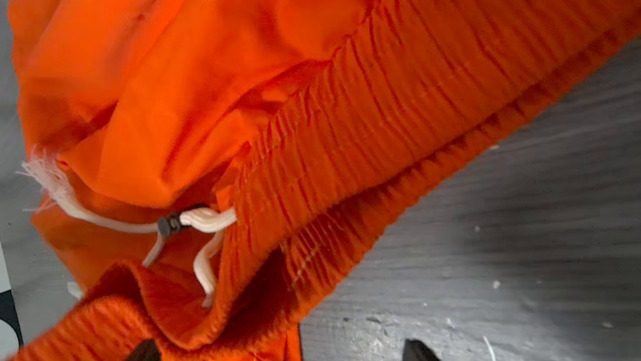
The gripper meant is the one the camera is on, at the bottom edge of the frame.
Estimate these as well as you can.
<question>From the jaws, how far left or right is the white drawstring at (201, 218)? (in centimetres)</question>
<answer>Looks like 3.4 cm left.</answer>
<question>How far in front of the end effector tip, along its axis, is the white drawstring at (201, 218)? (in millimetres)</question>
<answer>Something like 69 mm.</answer>
